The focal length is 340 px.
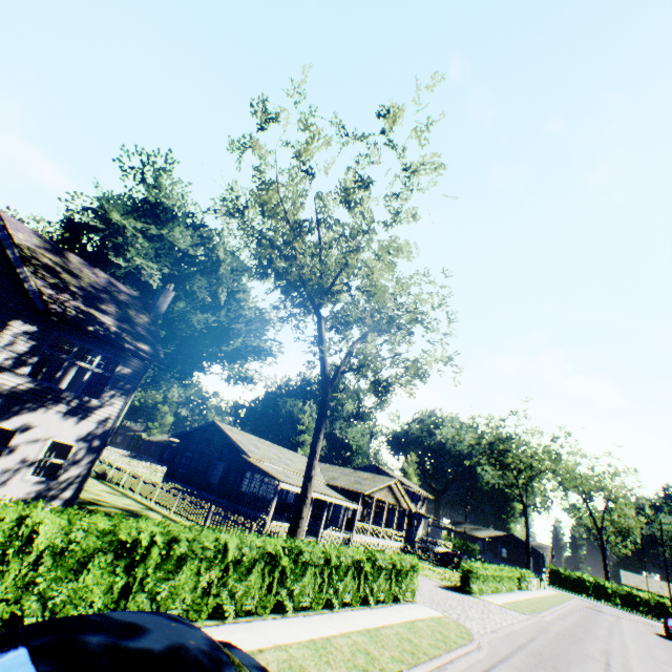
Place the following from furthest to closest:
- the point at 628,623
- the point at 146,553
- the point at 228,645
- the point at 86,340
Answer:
the point at 628,623, the point at 86,340, the point at 146,553, the point at 228,645

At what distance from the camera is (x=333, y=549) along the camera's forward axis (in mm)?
11547

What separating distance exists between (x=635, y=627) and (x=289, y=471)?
36780mm

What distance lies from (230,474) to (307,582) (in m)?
18.4

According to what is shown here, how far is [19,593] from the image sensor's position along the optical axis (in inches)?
211

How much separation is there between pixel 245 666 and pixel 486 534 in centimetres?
9063

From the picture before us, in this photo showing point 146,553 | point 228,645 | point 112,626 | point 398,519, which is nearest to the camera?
point 112,626

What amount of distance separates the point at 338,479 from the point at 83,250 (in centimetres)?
3759

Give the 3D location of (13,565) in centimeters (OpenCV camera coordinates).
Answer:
(-504, 358, 524)

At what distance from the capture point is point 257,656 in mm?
6789

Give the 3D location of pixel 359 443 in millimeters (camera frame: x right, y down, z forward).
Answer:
(4493, 20470, 63906)

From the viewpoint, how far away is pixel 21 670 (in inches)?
101

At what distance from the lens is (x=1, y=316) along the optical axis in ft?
41.2

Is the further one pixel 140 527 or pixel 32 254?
pixel 32 254

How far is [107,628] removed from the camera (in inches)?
126

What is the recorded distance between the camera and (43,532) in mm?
5461

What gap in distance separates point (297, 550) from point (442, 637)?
640 centimetres

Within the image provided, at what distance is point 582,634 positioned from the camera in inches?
794

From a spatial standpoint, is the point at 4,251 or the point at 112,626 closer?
the point at 112,626

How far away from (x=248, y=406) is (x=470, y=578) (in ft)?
178

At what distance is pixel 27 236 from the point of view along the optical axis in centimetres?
1650

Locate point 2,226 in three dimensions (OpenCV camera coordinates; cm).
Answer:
(-1222, -402, 1232)
